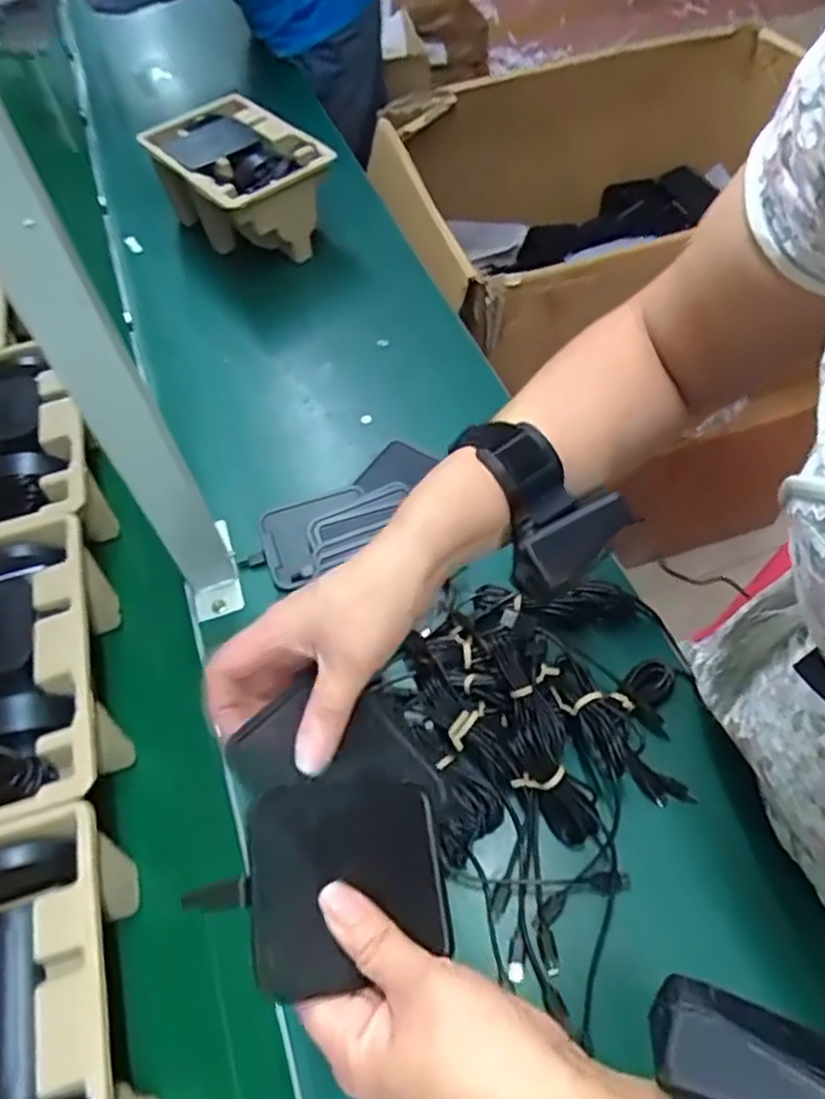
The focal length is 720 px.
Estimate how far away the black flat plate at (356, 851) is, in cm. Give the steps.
Edge pixels: (344, 776), (344, 995)
Physical size ~ 9.5 cm
Size in pixels = 995 - 776 = 219 px
Depth = focal length * physical size / size in pixels = 720 * 9.5 / 219 = 31.2 cm
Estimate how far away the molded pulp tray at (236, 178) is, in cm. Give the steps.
Edge pixels: (148, 155), (336, 155)
Physical size ~ 22.6 cm
Size in pixels = 336 - 148 = 188 px
Depth = focal length * physical size / size in pixels = 720 * 22.6 / 188 = 86.6 cm
